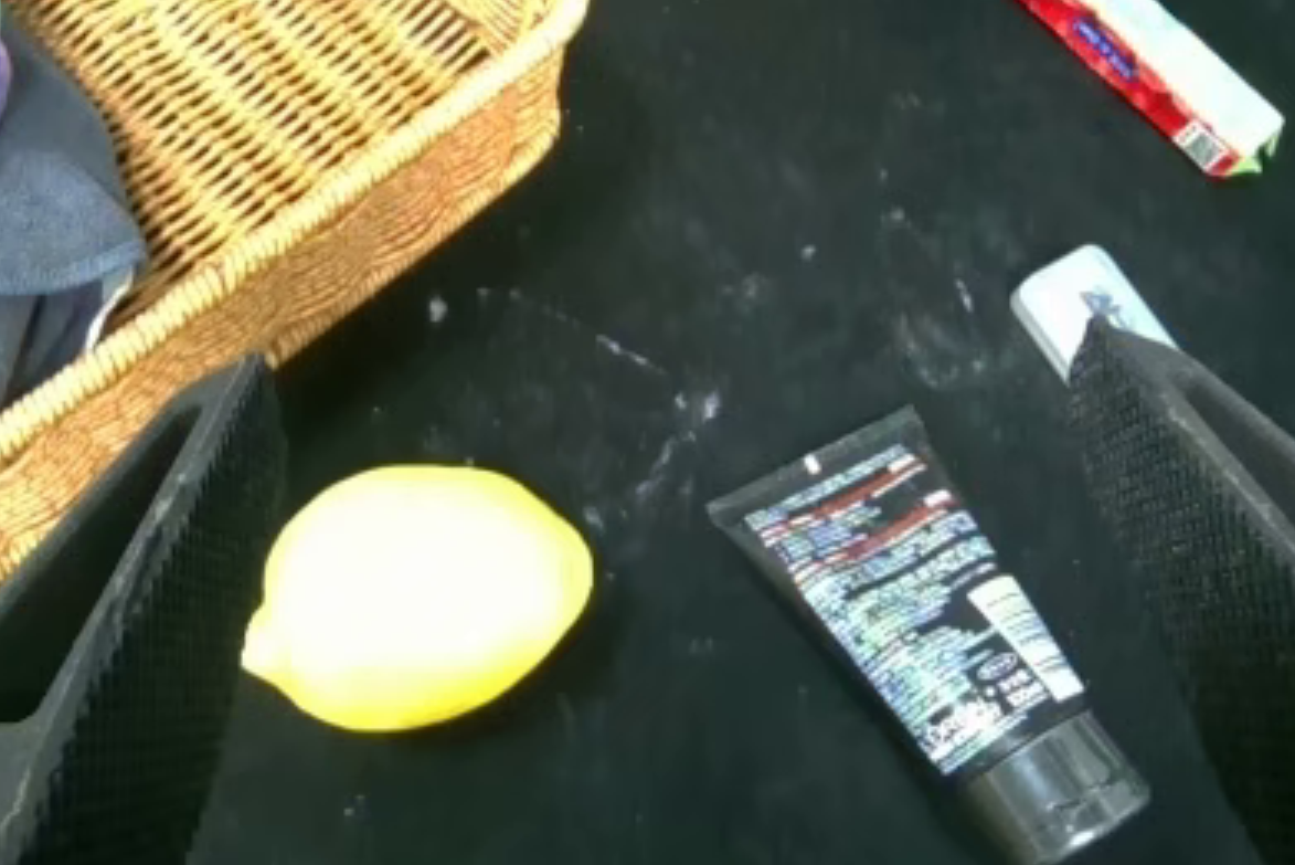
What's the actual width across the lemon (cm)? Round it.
about 7 cm

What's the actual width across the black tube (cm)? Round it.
about 5 cm

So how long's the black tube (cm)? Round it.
about 13 cm

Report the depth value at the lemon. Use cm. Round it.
about 26 cm

